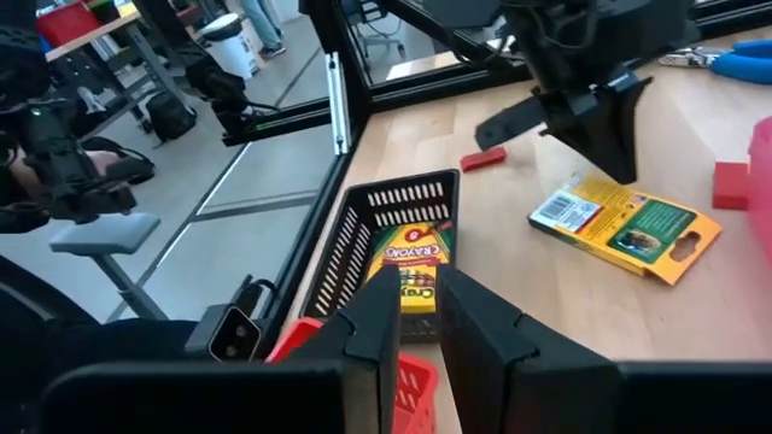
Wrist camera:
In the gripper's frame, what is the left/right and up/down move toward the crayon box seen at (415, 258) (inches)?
The gripper should go 0.6 inches to the right and 3.9 inches down.
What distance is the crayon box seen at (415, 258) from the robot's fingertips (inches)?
9.2 inches, roughly.
